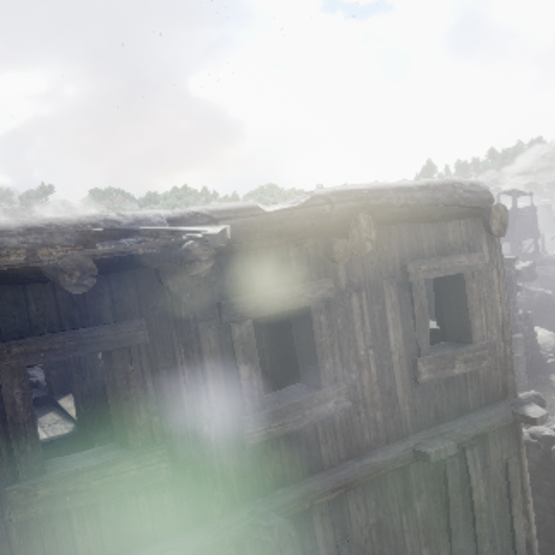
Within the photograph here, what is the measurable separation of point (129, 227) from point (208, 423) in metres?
1.93

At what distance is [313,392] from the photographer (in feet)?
18.7

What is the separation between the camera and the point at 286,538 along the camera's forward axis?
5.37m

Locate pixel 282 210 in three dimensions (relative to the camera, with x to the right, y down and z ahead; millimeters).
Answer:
(35, -644, 5610)

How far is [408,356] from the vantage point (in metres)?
6.46

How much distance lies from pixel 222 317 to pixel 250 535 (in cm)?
210

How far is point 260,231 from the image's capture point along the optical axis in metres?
5.42

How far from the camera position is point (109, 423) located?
876 cm

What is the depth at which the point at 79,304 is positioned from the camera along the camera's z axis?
4.57m

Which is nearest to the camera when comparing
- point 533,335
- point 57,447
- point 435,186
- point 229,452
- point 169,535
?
point 169,535

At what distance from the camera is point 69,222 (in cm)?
461

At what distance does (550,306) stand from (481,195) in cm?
4234

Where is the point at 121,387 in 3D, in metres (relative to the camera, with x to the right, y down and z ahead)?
(-1.37, 0.96, 4.63)

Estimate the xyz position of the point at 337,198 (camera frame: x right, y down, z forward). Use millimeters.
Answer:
(617, -807, 5995)

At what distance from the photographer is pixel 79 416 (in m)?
8.59

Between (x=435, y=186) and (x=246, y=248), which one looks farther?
(x=435, y=186)

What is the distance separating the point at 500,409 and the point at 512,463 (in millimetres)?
816

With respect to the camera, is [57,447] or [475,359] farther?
[57,447]

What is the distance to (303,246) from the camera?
5.77 metres

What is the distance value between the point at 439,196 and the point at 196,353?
3567 mm

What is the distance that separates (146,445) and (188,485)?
23.5 inches

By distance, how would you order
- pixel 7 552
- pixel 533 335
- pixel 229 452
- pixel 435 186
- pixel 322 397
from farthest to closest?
pixel 533 335, pixel 435 186, pixel 322 397, pixel 229 452, pixel 7 552

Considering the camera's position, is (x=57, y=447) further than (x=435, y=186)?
Yes
